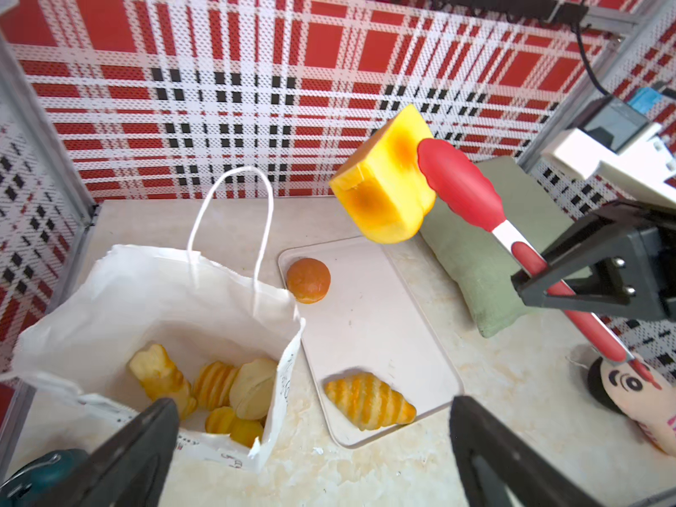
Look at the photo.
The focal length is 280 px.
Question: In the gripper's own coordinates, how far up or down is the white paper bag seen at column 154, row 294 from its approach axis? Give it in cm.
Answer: 11.8 cm down

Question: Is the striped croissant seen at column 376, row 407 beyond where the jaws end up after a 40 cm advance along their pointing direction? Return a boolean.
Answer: false

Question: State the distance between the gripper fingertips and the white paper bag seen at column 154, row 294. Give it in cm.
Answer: 32.4 cm

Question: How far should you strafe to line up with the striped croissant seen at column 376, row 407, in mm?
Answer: 101 mm right

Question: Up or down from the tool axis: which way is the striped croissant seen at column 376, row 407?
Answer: down

